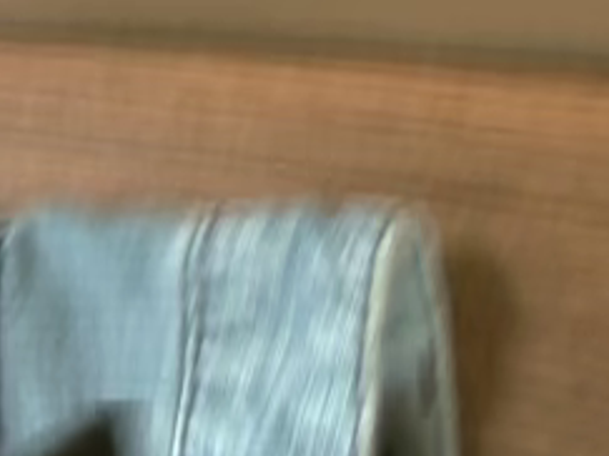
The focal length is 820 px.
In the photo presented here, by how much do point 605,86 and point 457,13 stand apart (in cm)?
4.0

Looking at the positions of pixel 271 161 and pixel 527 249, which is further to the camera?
pixel 271 161

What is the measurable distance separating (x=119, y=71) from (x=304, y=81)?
0.172 feet

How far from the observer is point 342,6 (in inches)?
7.24

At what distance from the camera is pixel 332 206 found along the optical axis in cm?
18.8

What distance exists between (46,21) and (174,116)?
0.047 m

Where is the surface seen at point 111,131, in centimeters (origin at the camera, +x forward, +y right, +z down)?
(21.4, -4.8, -2.5)

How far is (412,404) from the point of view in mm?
164

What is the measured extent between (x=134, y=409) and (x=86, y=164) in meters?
0.068

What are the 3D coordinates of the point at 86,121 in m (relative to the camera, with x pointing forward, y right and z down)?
(0.217, -0.056, -0.028)

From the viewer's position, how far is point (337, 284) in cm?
16.6

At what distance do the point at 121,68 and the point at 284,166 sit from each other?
58mm

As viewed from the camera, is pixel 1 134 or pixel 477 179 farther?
pixel 1 134

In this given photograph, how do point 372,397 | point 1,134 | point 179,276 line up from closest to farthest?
point 372,397, point 179,276, point 1,134

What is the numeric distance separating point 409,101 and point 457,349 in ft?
0.203

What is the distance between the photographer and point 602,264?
0.165 m

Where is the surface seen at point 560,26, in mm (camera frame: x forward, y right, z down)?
(171, 56, -44)

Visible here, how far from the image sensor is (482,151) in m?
0.183

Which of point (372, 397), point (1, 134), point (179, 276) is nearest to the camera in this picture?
point (372, 397)

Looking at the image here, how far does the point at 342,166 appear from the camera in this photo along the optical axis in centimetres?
19.2

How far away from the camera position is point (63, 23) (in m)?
0.222

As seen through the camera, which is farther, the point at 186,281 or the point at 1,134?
the point at 1,134

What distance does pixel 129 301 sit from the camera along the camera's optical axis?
182mm
